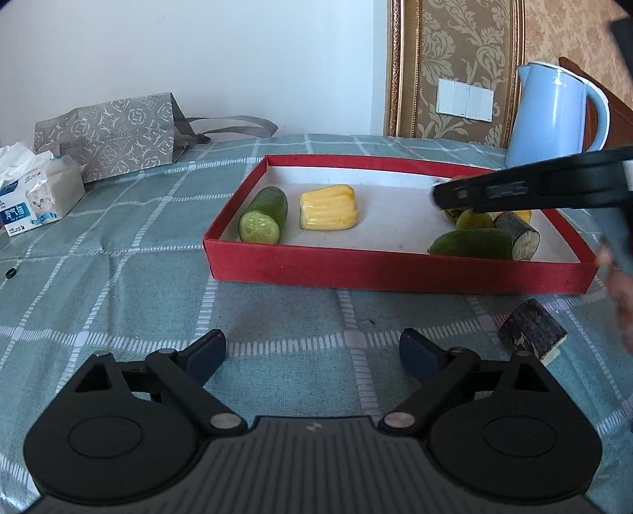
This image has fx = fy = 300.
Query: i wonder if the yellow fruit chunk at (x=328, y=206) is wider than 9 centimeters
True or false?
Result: False
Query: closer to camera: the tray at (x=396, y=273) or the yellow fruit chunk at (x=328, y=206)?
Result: The tray
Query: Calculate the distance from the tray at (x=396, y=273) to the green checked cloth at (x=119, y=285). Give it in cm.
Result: 20.2 centimeters
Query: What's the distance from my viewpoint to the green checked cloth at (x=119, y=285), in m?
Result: 0.193 meters
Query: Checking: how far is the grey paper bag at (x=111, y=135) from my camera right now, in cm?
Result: 35.7 centimeters
